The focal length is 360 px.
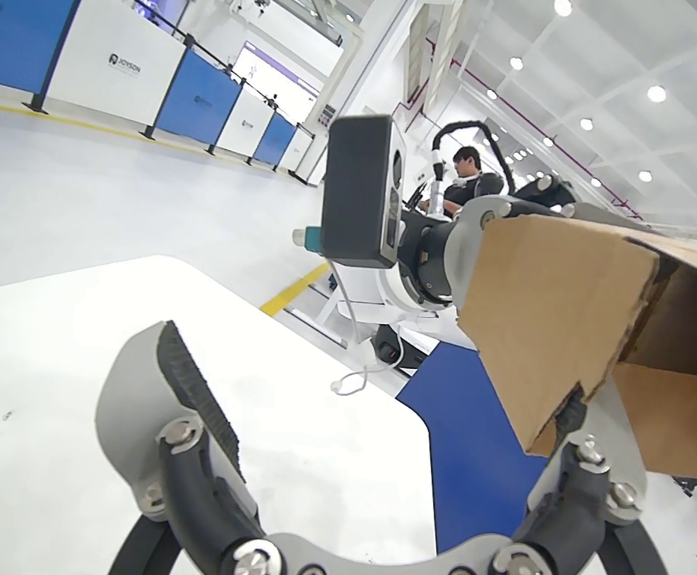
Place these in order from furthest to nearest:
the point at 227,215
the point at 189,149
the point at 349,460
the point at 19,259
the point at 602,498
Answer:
the point at 189,149 > the point at 227,215 > the point at 19,259 > the point at 349,460 > the point at 602,498

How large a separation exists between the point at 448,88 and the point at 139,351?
8221 millimetres

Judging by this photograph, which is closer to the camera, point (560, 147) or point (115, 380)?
point (115, 380)

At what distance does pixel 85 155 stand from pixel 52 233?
1.337 meters

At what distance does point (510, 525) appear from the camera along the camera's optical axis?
3.309ft

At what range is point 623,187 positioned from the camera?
6.410 meters

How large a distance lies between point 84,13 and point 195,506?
400.3 centimetres

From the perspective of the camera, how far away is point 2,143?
226.0cm

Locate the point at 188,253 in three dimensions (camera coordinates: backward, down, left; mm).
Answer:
(-2439, -212, 1026)

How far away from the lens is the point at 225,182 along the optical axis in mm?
4580

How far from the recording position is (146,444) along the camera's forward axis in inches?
3.10

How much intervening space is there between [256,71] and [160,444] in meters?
7.551

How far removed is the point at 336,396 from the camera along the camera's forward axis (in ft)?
1.951

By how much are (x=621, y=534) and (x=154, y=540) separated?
0.330 ft

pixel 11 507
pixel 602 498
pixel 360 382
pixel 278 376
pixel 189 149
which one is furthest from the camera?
pixel 189 149

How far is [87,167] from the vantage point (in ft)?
8.793

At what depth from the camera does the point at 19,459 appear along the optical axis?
0.271m

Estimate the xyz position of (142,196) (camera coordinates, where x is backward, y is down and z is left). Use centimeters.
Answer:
(-279.5, -65.0, 149.0)

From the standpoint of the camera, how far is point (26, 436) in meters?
0.289

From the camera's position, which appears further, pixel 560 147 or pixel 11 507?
pixel 560 147

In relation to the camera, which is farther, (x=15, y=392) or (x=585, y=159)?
(x=585, y=159)

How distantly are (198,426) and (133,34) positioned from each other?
4352 mm

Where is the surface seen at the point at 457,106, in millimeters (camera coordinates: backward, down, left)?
(-7120, -3481, -2104)
